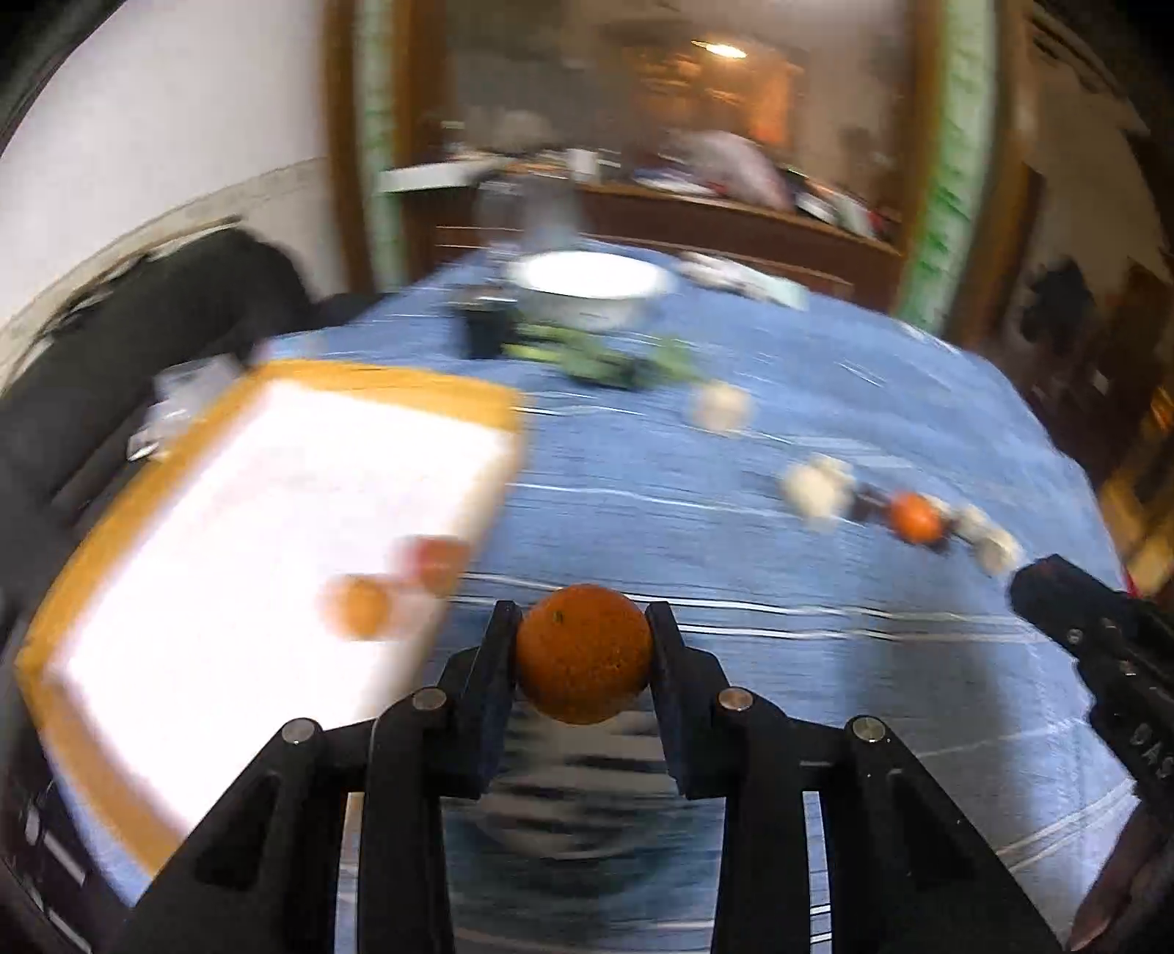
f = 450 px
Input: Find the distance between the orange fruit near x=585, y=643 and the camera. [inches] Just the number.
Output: 3.7
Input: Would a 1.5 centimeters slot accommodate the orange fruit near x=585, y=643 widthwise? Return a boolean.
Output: false
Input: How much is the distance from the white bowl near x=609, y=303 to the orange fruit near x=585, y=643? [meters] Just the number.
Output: 0.347
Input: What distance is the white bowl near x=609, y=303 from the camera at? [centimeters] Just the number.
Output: 37.6
